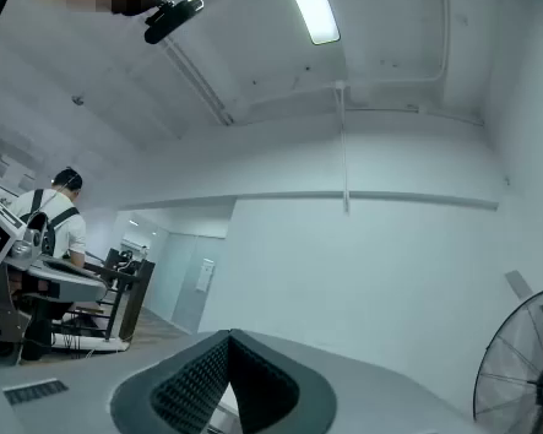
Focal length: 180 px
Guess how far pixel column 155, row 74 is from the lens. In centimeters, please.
Somewhere near 198.7 centimeters.
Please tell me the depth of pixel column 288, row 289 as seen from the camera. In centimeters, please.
132.0 centimeters or so.
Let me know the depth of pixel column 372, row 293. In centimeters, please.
Estimated at 113.4 centimeters.
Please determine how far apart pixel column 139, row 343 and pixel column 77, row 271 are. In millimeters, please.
About 3196 millimeters.
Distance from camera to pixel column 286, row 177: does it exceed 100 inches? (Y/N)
N
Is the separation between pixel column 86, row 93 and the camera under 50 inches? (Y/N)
N
